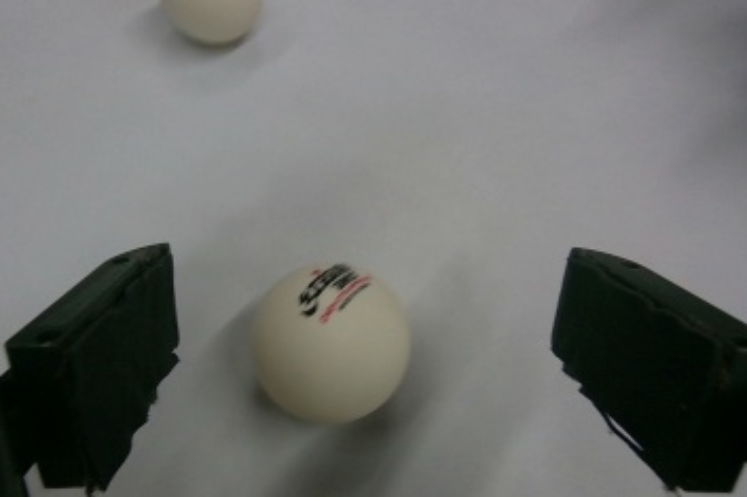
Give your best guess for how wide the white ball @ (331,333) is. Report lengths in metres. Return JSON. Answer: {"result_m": 0.04}
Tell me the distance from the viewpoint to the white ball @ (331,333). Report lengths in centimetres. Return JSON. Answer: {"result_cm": 10}
